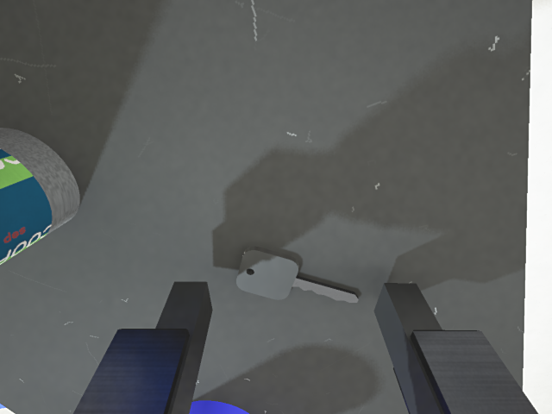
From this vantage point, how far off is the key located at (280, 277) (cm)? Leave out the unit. 12.5
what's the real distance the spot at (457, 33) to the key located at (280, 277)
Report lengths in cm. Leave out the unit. 11.1
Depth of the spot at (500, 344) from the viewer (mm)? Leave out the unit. 135
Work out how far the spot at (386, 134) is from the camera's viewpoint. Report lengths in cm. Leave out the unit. 9.3
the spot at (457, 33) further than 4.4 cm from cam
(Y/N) Y
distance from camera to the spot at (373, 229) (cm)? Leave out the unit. 11.2
